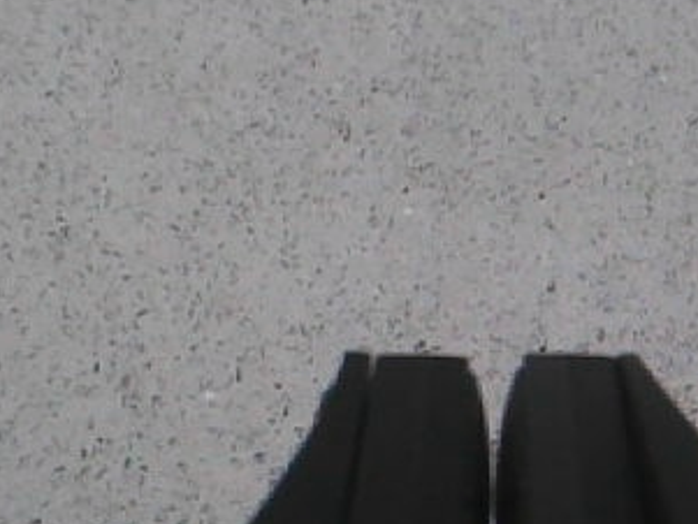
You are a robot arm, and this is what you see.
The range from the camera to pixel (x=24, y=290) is 33.6 cm.
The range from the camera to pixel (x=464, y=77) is 36.7 cm.
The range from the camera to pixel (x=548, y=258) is 32.4 cm.
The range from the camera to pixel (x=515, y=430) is 10.5 cm.
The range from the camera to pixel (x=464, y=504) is 9.1 cm.
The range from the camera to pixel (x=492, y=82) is 36.5 cm.
